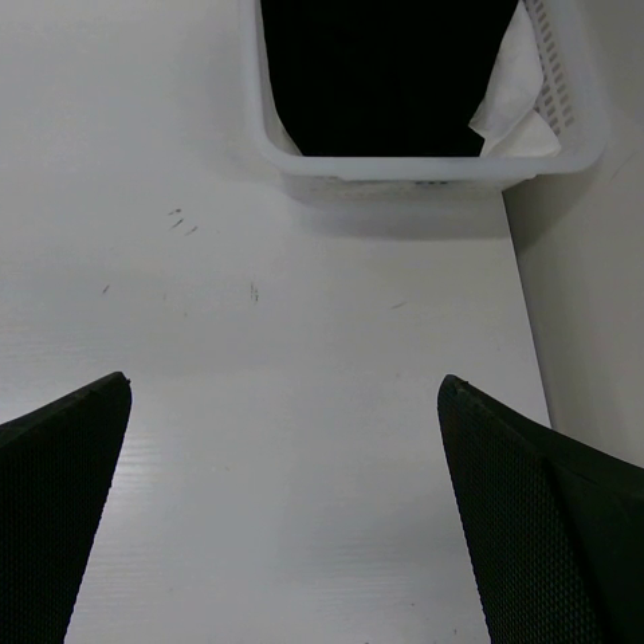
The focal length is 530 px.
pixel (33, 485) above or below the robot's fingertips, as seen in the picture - below
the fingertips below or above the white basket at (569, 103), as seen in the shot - below
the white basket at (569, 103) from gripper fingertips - 40.3 centimeters
